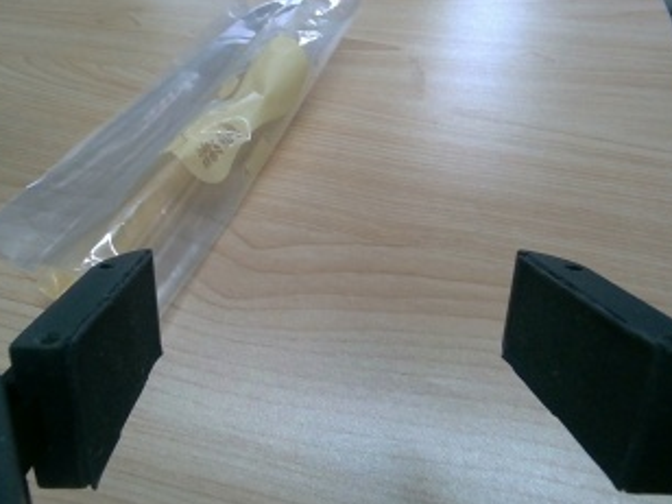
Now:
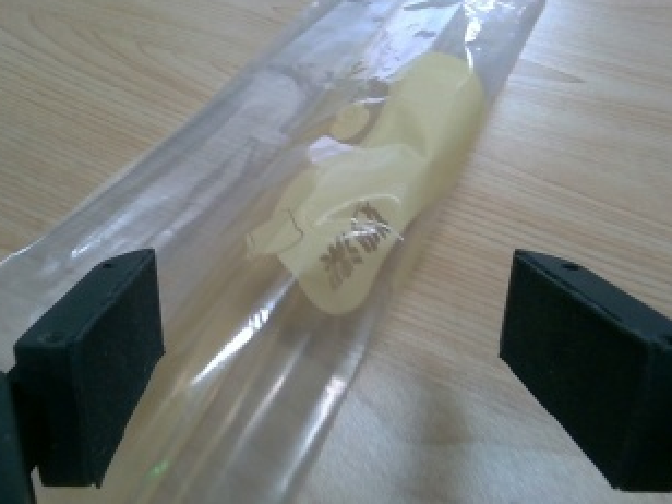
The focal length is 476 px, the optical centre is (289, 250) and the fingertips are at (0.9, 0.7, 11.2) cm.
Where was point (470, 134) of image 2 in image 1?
[298, 82]
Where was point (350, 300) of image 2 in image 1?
[218, 174]
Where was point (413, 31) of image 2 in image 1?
[271, 29]
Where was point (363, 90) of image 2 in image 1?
[238, 68]
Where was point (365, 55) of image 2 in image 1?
[244, 49]
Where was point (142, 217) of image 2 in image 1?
[104, 159]
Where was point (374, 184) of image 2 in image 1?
[232, 113]
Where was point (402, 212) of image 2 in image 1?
[249, 126]
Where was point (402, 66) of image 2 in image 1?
[260, 49]
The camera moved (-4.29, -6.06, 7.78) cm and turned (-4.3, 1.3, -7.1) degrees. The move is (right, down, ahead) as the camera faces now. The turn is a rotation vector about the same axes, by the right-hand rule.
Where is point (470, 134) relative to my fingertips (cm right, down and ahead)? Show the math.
Match in image 1: (298, 82)
Lens distortion: small
Without the rotation = (298, 82) rotated by (4.3, -1.3, 7.1) degrees = (311, 43)
Shift in x = 311 − 470 = -159 px
Pixels from centre = 311 − 289 = 22 px
Depth = (focal length × move right − pixels from centre × move ahead) / shift = (476 × (-4.29) − 22 × 7.78) / (-159) = (-2042.04 − 171.16) / (-159) = -2213.2 / (-159) = 13.9 cm
Right of the camera = (x − centre x) × depth / focal length = (470 − 289) × 13.9 / 476 = 5.3 cm
Down from the camera = (y − centre y) × depth / focal length = (134 − 250) × 13.9 / 476 = -3.4 cm
From the fingertips = (right, down, depth) − fingertips = (5.3, -3.4, 13.9) − (0.9, 0.7, 11.2) = (4.4, -4.1, 2.7) cm
Between the fingers? no
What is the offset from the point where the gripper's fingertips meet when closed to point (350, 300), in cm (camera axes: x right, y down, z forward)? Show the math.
Match in image 1: (218, 174)
Lens distortion: small
Without the rotation = (218, 174) rotated by (4.3, -1.3, 7.1) degrees = (218, 128)
Shift in y = 128 − 300 = -172 px
Pixels from centre = 128 − 250 = -122 px
Depth = (focal length × move down − pixels from centre × move ahead) / shift = (476 × (-6.06) − (-122) × 7.78) / (-172) = (-2884.56 − (-949.16)) / (-172) = -1935.4 / (-172) = 11.3 cm
Right of the camera = (x − centre x) × depth / focal length = (350 − 289) × 11.3 / 476 = 1.4 cm
Down from the camera = (y − centre y) × depth / focal length = (300 − 250) × 11.3 / 476 = 1.2 cm
From the fingertips = (right, down, depth) − fingertips = (1.4, 1.2, 11.3) − (0.9, 0.7, 11.2) = (0.5, 0.5, 0.1) cm
Between the fingers? yes
